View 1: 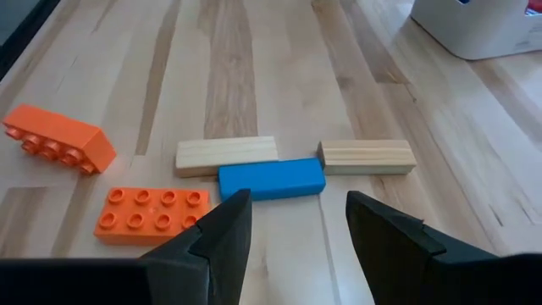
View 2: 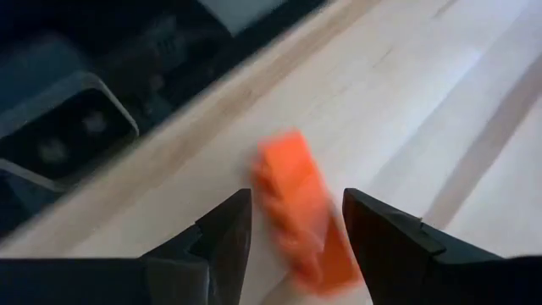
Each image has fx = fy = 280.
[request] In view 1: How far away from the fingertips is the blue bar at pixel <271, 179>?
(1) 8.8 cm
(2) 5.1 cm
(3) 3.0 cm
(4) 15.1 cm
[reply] (1) 8.8 cm
